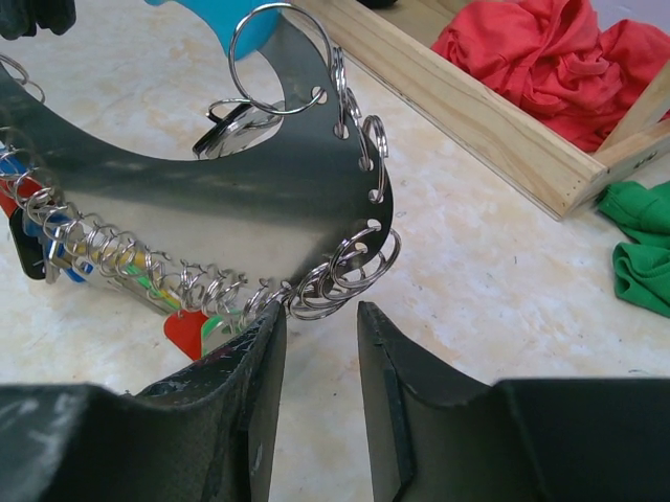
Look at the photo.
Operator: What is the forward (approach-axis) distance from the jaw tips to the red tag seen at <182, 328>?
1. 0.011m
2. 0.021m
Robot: 2
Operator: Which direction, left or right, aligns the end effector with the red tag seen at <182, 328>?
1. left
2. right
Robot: 1
